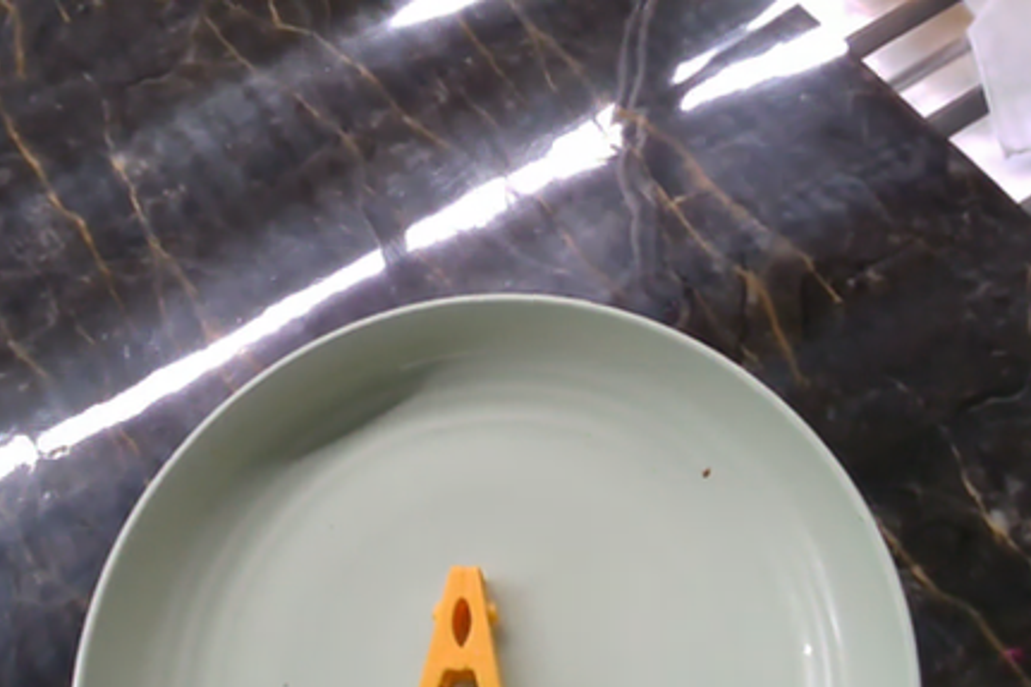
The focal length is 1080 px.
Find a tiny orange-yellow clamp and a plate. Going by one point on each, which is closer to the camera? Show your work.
Tiny orange-yellow clamp: at (462, 649), depth ≈ 27.0 cm
Plate: at (515, 434), depth ≈ 30.1 cm
Depths: 27.0 < 30.1
Closer: tiny orange-yellow clamp
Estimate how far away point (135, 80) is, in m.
0.39
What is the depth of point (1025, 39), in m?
0.34
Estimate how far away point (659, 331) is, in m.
0.28
